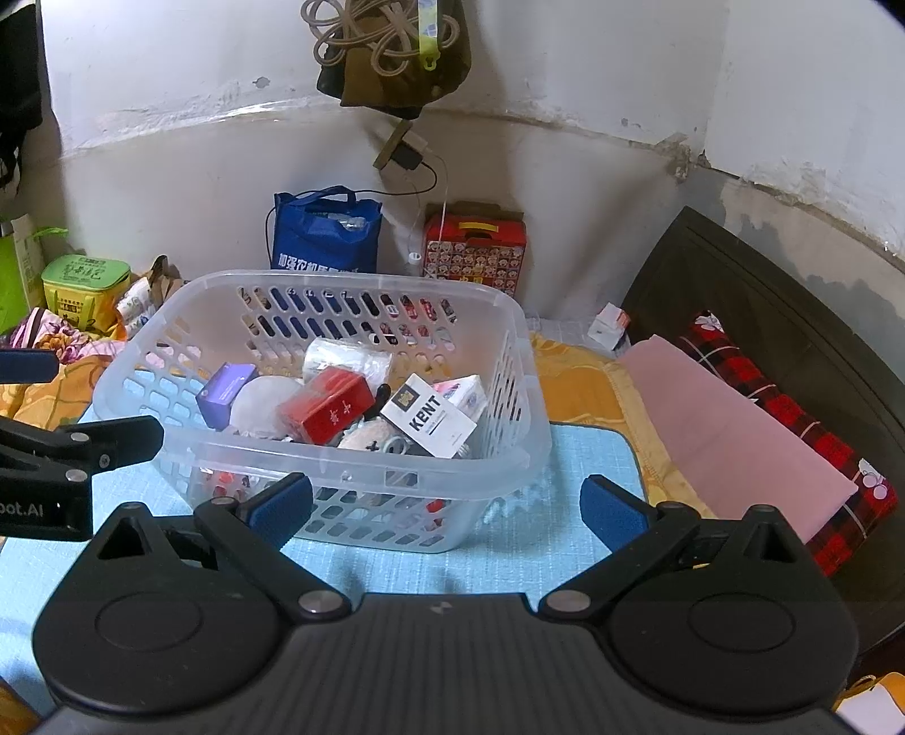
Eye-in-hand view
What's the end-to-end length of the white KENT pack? ~0.055 metres
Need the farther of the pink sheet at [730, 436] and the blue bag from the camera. the blue bag
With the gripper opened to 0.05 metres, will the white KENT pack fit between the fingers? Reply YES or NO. YES
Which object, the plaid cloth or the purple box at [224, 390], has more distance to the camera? the plaid cloth
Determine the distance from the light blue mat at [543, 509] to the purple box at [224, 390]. ~0.277 metres
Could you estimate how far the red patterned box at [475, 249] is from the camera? ~1.008 metres
